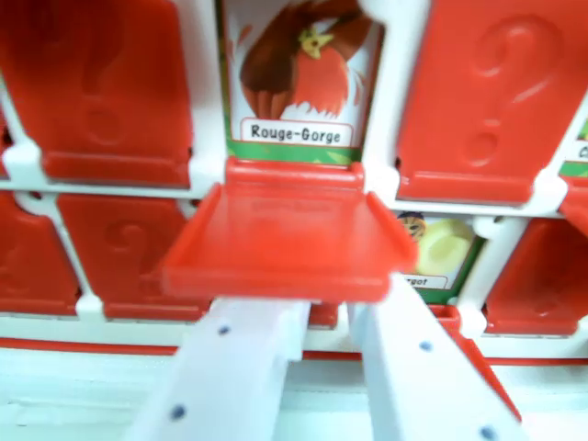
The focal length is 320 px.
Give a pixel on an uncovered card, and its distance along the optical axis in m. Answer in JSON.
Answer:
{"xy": [299, 83], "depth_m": 0.056}

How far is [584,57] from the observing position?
4.8 centimetres

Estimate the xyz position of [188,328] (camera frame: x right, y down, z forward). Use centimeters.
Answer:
(-2.8, 3.1, 8.3)

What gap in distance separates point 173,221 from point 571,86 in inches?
2.91

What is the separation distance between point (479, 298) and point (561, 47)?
0.193 feet

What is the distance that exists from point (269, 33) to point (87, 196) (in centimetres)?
4.5

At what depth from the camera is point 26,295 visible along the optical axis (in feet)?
0.25

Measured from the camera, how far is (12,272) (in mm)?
73

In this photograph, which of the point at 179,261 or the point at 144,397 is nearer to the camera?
the point at 179,261

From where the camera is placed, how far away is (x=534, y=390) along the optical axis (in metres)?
0.10

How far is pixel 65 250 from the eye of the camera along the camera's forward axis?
0.07 m

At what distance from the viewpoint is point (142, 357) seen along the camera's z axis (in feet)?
0.31

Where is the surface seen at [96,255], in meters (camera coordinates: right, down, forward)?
(-0.043, 0.010, 0.070)

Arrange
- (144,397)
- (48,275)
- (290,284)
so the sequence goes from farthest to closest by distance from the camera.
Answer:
1. (144,397)
2. (48,275)
3. (290,284)

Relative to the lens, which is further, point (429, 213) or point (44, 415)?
point (44, 415)

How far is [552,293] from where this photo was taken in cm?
7.7

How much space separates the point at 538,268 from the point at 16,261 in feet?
0.39

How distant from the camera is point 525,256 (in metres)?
0.07
